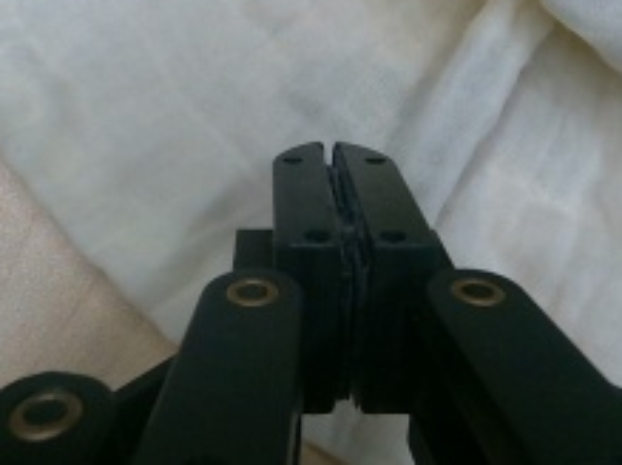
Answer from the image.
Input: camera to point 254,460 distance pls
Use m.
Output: About 0.05 meters.
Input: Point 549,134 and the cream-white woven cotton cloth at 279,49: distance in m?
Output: About 0.06 meters.
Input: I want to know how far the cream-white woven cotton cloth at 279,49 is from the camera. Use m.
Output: About 0.12 meters.
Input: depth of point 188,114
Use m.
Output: About 0.11 meters.
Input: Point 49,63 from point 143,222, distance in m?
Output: About 0.04 meters.
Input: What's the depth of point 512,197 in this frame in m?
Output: About 0.12 meters.
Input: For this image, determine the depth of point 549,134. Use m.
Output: About 0.12 meters.
